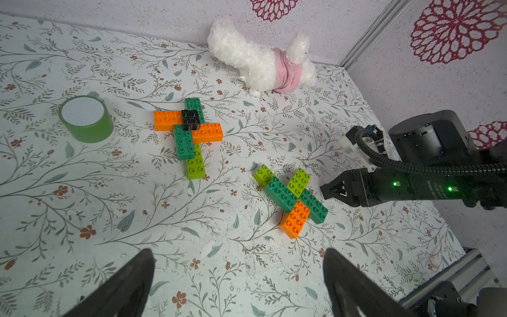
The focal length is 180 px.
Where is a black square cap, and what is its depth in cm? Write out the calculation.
Location: (189, 119)
Endpoints: (190, 110), (192, 130)
Span in the image = sqrt((192 - 190)**2 + (130 - 110)**2) = 20 px
Actual span ~ 3.7 cm
Depth = focal length * actual span / span in the image = 180 * 3.7 / 20 = 33.3 cm
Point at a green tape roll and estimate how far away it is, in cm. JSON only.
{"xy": [85, 121], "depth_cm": 27.1}
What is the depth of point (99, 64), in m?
0.39
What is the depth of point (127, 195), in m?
0.30
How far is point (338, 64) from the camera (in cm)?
78.9
